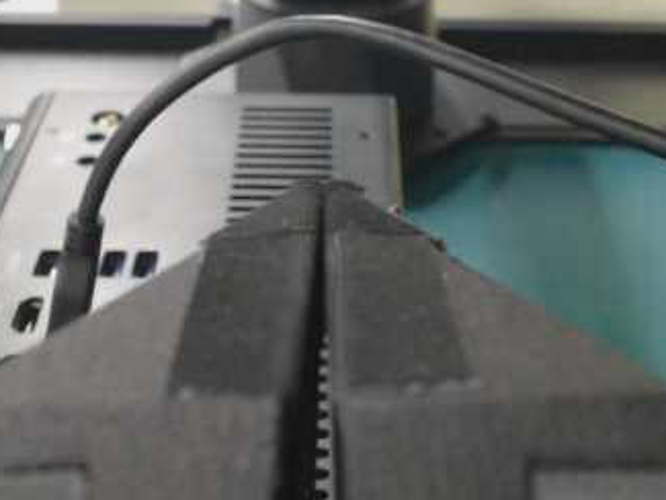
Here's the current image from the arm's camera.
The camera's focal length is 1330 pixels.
Q1. From where this photo was taken, how far away is the spot at pixel (638, 285) (millimetres)? Answer in JSON.
A1. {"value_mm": 635}

Q2. Given the spot at pixel (259, 173) and the spot at pixel (515, 216), return the one farther from the camera. Answer in JSON.
A2. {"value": "spot at pixel (515, 216)"}

Q3. Please identify which of the spot at pixel (107, 5) and the spot at pixel (527, 128) is nearest the camera. Answer in JSON.
A3. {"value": "spot at pixel (527, 128)"}

Q4. How far apart are the spot at pixel (259, 173) and the spot at pixel (107, 5) in real space, point to point (millimetres)? Answer in JSON.
A4. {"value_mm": 653}

Q5. I'd like to know which is nearer the camera: the spot at pixel (558, 296) or the spot at pixel (72, 121). Answer in JSON.
A5. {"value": "spot at pixel (72, 121)"}

